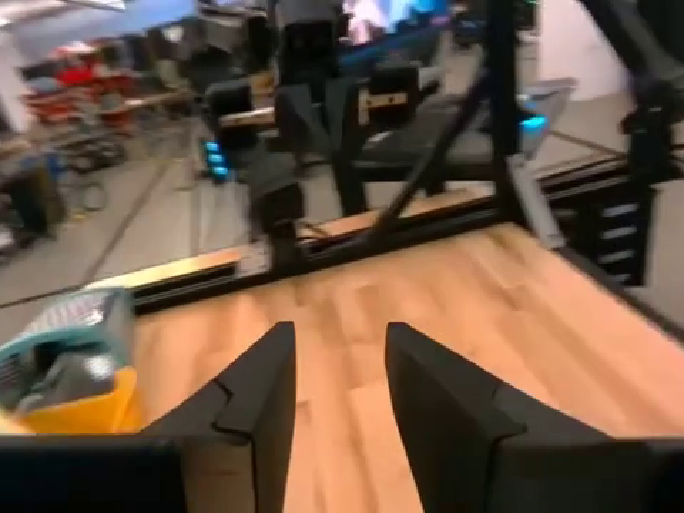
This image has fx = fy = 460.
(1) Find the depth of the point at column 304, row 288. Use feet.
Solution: 2.3
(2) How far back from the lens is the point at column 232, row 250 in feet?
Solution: 2.8
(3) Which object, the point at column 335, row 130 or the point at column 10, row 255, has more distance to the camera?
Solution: point at column 10, row 255
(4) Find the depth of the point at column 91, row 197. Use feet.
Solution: 15.6
